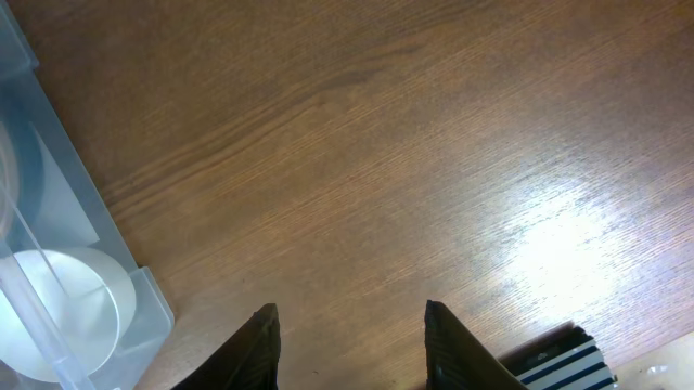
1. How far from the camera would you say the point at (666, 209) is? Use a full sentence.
Relative to the camera, the point at (666, 209) sits at a depth of 33.5cm.
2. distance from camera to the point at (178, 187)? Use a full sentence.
In camera coordinates, the point at (178, 187) has a depth of 33.1cm.
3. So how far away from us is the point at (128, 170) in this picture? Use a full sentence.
In this image, the depth of the point at (128, 170) is roughly 32.8cm.
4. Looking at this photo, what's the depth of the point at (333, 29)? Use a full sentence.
From where the picture was taken, the point at (333, 29) is about 31.0cm away.
